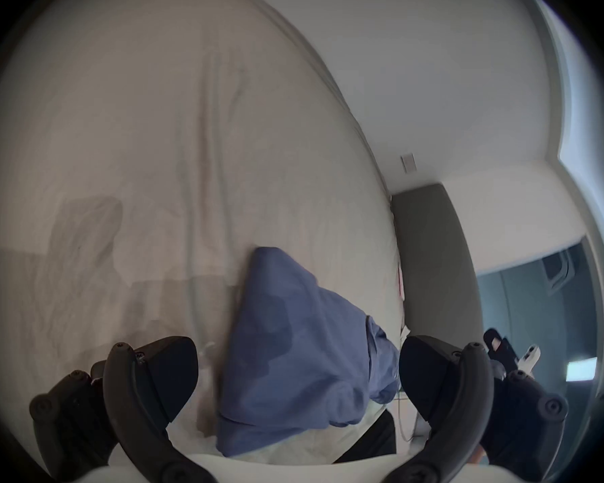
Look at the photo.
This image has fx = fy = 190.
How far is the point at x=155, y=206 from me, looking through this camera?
approximately 3.9 in

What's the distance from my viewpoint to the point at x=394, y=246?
approximately 42.4 in

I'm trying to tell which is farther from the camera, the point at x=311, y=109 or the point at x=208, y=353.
the point at x=311, y=109

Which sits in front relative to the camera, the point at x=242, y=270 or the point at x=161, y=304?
the point at x=161, y=304

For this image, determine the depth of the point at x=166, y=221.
approximately 4.2 in

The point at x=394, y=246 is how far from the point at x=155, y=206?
approximately 46.4 in

